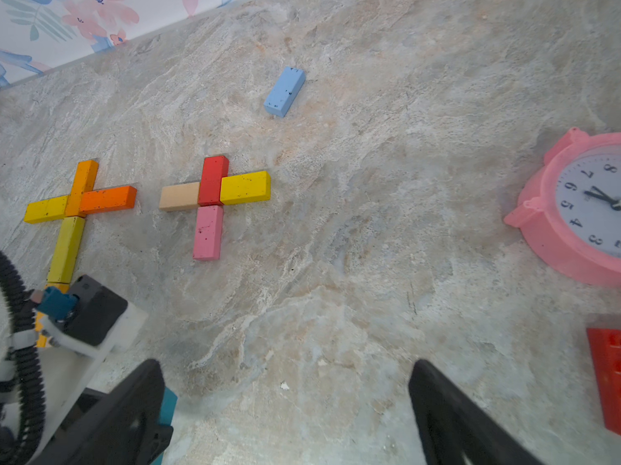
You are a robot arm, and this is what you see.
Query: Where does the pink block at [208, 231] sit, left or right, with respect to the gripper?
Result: left
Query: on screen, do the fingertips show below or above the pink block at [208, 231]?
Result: below
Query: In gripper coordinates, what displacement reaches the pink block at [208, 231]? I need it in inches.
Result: left 4; down 3; forward 9
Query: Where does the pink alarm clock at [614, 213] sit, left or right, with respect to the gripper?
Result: right
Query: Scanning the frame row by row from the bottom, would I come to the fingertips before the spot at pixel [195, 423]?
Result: no
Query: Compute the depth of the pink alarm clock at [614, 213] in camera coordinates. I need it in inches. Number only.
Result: 8
